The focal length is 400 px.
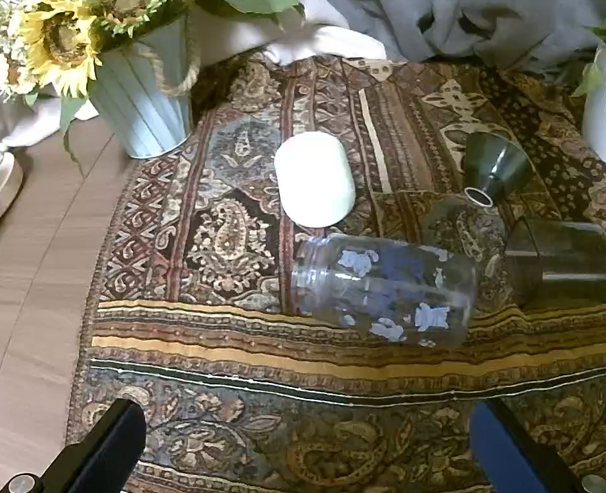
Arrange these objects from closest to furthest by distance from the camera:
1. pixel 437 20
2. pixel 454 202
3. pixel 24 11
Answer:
pixel 24 11
pixel 454 202
pixel 437 20

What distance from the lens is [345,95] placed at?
0.51 meters

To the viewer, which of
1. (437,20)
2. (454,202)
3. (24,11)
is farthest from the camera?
(437,20)

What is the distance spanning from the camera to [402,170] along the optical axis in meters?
0.41

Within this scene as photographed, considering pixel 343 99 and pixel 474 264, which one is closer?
pixel 474 264

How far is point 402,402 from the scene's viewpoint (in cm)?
25.7

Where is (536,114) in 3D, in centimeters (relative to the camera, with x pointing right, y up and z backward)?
(32.3, 19.4, -46.2)

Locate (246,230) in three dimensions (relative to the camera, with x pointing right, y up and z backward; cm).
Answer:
(-5.3, 1.5, -36.9)

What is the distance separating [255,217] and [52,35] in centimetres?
26.8

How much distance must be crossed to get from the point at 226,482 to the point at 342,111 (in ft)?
1.41

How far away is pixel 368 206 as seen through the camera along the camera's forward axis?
37.5 cm

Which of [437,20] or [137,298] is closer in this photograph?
[137,298]

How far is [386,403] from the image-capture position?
25.7 cm

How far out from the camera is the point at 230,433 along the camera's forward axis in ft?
0.83

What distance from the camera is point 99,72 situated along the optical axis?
1.109ft

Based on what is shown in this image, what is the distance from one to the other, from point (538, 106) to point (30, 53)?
0.61 meters

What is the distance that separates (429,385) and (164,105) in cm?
39.3

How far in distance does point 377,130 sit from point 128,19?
302 millimetres

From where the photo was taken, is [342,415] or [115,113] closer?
[342,415]

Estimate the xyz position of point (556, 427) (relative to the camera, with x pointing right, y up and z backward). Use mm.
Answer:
(190, -129, -226)

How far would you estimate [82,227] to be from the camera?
40.2 centimetres

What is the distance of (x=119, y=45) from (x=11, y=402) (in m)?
0.35

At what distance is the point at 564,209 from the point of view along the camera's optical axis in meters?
0.36
